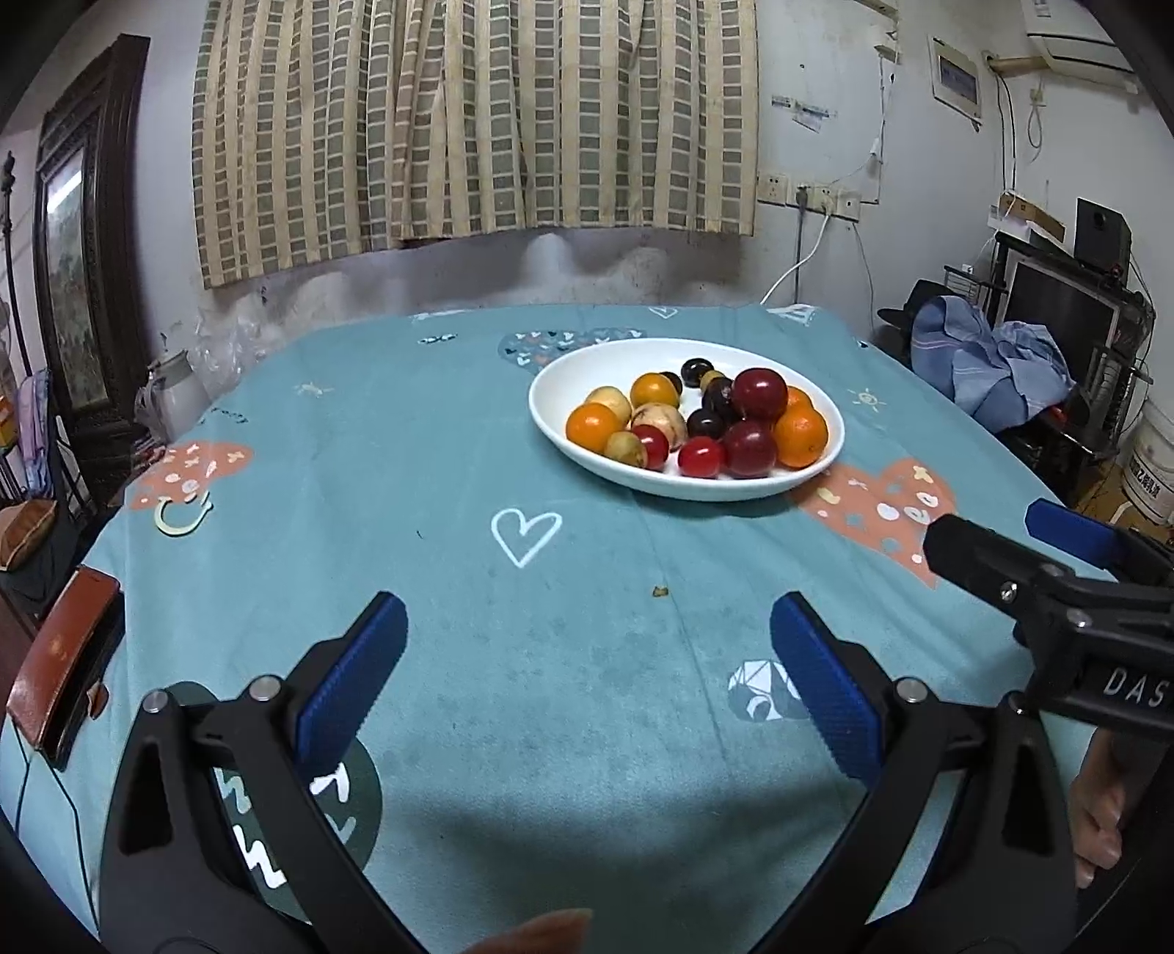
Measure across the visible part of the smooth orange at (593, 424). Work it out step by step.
Real span: about 3.4 cm
Edges: (577, 445), (607, 406)
Apparent span = sqrt((607 - 577)^2 + (445 - 406)^2) = 49 px
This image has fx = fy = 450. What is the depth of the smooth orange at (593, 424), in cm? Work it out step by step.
Distance = focal length * real span / apparent span = 450 * 3.4 / 49 = 31.2 cm
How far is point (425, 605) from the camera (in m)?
0.221
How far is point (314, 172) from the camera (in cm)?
79.1
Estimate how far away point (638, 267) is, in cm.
107.0
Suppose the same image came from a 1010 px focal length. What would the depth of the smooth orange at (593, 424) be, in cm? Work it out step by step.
Distance = focal length * real span / apparent span = 1010 * 3.4 / 49 = 70.1 cm
